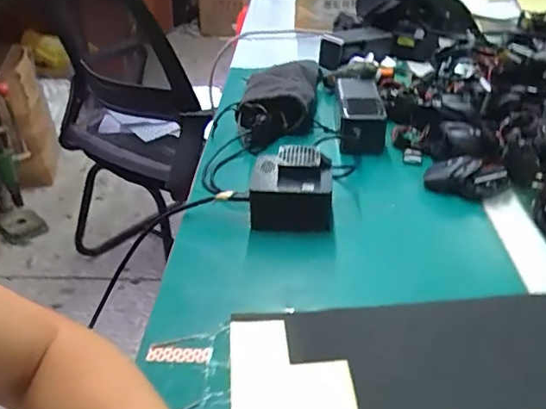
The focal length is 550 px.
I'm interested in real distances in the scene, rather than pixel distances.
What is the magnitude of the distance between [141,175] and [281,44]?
18.00 inches

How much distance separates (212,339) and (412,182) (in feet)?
0.970

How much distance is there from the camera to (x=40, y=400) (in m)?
0.317

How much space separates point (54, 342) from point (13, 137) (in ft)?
4.891

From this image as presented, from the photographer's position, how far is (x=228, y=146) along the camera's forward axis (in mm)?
668

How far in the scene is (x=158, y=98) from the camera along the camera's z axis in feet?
3.997

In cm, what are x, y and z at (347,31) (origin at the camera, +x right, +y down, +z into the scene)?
(12.4, -29.0, 90.6)

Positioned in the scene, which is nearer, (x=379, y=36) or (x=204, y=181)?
(x=204, y=181)

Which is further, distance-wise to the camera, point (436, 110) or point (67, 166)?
point (67, 166)

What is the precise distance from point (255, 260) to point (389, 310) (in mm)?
131

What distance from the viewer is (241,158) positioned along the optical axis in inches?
25.84

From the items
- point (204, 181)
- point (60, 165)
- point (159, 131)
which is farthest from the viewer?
point (60, 165)

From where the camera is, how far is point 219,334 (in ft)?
1.358

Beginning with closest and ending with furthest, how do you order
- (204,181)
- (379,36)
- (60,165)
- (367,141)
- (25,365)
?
1. (25,365)
2. (204,181)
3. (367,141)
4. (379,36)
5. (60,165)

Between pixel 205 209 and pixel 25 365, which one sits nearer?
pixel 25 365

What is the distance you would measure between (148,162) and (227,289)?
86.8 centimetres

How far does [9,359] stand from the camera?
0.324 metres

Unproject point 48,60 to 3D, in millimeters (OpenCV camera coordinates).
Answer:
(-926, -596, 2289)

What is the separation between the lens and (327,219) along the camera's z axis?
51.4 centimetres

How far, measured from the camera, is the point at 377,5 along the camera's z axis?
94.5cm

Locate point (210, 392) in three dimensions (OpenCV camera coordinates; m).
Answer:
(-0.041, 0.125, 0.370)

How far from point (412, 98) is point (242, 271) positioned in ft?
1.150

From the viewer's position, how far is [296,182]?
20.11 inches
